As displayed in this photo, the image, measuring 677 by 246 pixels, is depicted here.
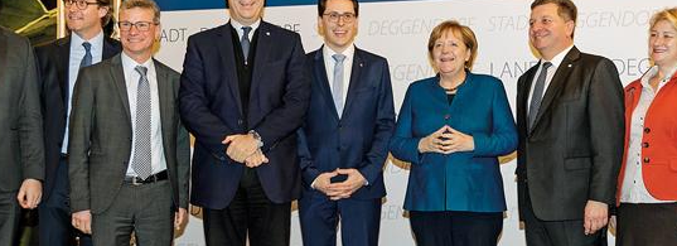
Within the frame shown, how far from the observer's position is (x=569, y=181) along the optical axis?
264cm

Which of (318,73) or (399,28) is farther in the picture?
(399,28)

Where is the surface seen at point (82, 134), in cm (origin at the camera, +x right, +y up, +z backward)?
(-115, -5, -279)

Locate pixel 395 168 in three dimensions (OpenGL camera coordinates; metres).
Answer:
(0.41, -0.32, -4.28)

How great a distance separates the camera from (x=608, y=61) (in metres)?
2.70

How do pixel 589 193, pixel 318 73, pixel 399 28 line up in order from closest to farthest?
pixel 589 193 < pixel 318 73 < pixel 399 28

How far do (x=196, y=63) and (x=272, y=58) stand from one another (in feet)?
1.19

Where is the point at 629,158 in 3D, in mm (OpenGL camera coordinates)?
(1302, -158, -2619)

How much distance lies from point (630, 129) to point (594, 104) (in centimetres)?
21

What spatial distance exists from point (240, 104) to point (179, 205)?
22.8 inches

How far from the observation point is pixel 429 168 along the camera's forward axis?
9.41ft

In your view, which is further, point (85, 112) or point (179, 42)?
point (179, 42)

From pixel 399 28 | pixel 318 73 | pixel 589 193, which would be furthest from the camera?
pixel 399 28

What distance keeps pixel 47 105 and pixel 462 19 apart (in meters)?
2.60

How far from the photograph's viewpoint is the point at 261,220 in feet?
9.45

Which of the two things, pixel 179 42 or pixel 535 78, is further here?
pixel 179 42

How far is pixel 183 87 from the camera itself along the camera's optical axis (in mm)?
2899

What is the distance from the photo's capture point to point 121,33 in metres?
2.94

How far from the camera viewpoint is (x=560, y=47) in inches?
111

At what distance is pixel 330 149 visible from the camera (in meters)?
3.07

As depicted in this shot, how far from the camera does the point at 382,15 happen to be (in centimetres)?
425

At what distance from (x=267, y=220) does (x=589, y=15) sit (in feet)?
8.28

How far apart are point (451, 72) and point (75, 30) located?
2.04 meters
